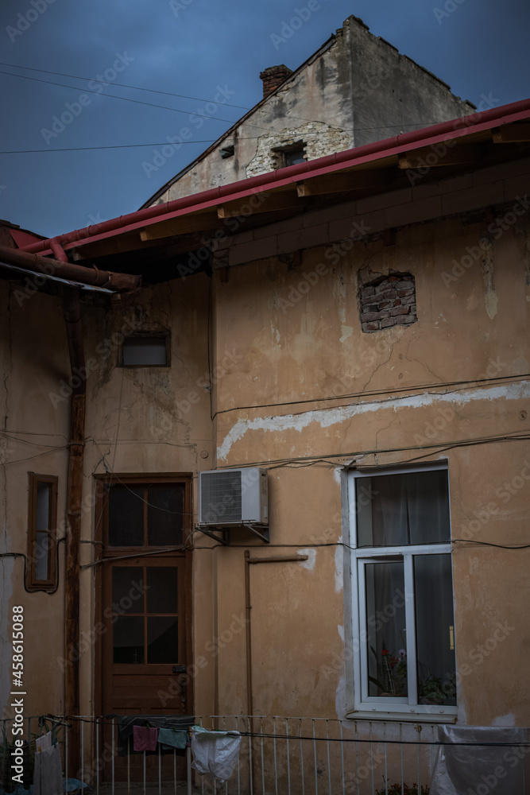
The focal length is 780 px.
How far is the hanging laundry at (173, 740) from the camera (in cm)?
714.8
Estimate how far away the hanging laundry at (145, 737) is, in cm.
732.8
